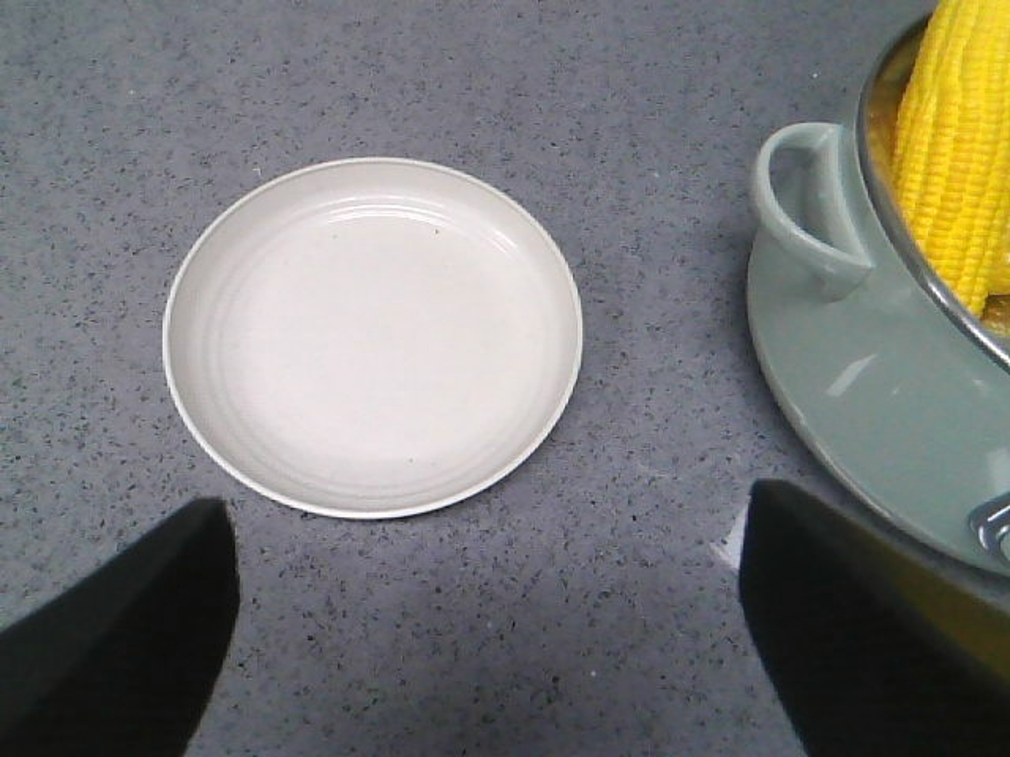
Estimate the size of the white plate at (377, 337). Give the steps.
Physical size: about 19.2 cm
Edges: (164, 359), (580, 317)
Size in pixels = sqrt((580 - 164)^2 + (359 - 317)^2) = 418 px
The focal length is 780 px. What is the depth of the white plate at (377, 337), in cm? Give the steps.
Depth = focal length * physical size / size in pixels = 780 * 19.2 / 418 = 35.8 cm
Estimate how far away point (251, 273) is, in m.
0.396
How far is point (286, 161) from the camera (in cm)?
44.8
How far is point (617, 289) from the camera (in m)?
0.425
